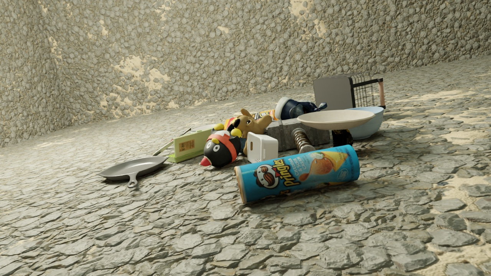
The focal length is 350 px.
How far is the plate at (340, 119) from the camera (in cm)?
88.1
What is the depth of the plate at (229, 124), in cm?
119.8
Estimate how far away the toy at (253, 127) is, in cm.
101.7
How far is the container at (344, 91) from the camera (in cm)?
128.2
